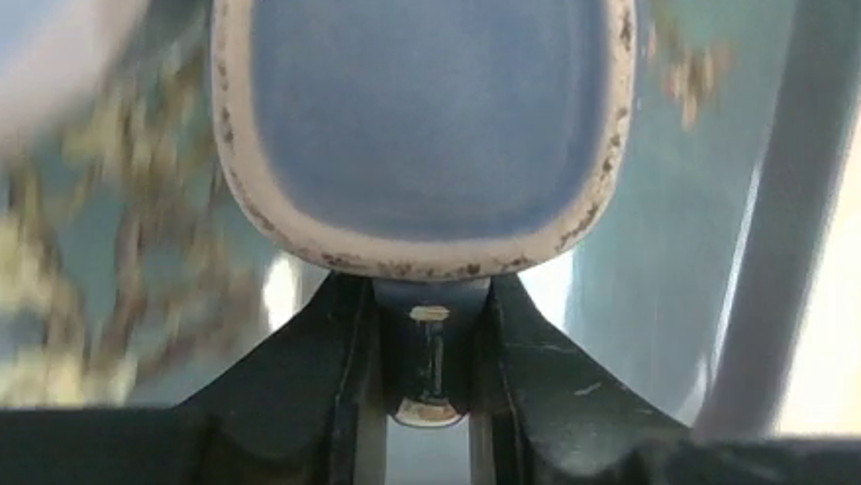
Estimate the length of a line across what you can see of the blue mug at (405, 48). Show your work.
Real size ≈ 4.4 cm
Endpoints: (211, 34), (636, 66)
Apparent size = √((636 - 211)² + (66 - 34)²) = 426 px
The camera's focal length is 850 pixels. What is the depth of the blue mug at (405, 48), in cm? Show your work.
Distance = focal length × real size / apparent size = 850 × 4.4 / 426 = 8.8 cm
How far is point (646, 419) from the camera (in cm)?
7.9
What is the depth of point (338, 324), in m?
0.10
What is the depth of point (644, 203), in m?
0.21
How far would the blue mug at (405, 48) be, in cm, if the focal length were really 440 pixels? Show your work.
Distance = focal length × real size / apparent size = 440 × 4.4 / 426 = 4.5 cm
